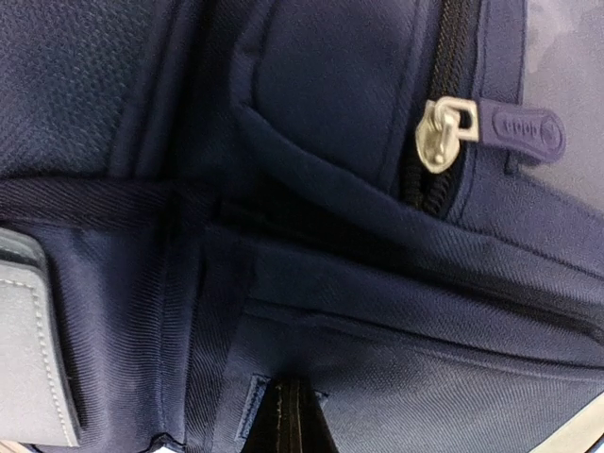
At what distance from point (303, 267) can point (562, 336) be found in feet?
0.268

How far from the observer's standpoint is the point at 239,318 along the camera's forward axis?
0.264 ft

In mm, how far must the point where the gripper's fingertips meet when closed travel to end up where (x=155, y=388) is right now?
51

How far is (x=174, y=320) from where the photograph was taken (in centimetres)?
8.7

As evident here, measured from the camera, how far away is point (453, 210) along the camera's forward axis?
0.063 m

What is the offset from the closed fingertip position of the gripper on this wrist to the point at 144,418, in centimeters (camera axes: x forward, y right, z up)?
(0.6, -5.9, -2.2)

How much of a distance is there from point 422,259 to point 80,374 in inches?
4.12

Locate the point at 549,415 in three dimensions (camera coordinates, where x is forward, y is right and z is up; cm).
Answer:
(7.9, 9.2, -6.8)

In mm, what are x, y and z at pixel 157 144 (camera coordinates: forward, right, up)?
(69, -32, 19)

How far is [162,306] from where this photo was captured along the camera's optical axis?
86 mm

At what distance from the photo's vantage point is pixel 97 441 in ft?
0.300

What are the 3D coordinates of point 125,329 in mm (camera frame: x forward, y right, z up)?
(81, -48, -29)

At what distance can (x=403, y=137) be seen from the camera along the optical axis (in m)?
0.060

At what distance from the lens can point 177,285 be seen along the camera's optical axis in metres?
0.083

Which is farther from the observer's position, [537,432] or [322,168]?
[537,432]

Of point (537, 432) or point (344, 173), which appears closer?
point (344, 173)

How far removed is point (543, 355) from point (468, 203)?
0.058 meters

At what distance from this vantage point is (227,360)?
0.086 meters

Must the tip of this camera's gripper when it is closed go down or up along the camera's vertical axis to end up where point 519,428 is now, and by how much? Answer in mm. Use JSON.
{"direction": "down", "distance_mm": 23}

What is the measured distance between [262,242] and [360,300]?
26 millimetres

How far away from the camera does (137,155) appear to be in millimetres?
68

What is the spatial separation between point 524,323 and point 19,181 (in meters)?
0.135

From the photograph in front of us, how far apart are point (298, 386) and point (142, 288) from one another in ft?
0.162

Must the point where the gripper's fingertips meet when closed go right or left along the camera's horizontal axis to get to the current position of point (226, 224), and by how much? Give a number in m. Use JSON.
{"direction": "left", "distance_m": 0.019}
